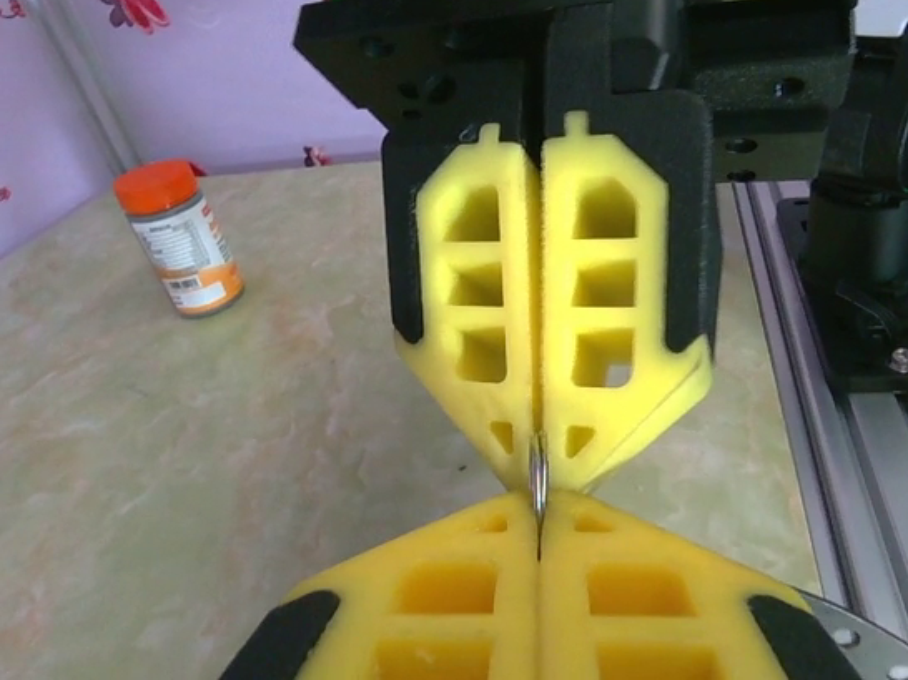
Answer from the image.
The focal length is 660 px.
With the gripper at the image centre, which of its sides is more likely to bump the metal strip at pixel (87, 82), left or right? left
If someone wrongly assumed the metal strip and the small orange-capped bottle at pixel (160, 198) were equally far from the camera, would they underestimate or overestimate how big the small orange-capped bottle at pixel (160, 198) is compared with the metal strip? overestimate
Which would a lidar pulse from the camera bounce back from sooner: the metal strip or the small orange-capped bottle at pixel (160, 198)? the small orange-capped bottle
